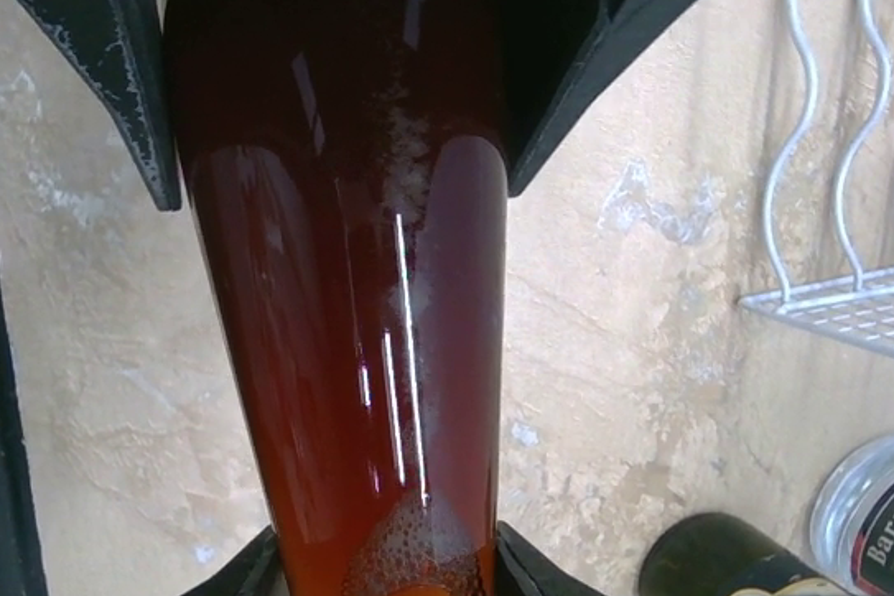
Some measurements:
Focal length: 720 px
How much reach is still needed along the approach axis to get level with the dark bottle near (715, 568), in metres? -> The dark bottle near (715, 568): 0.10 m.
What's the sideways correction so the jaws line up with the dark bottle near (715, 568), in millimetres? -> 154 mm right, roughly.
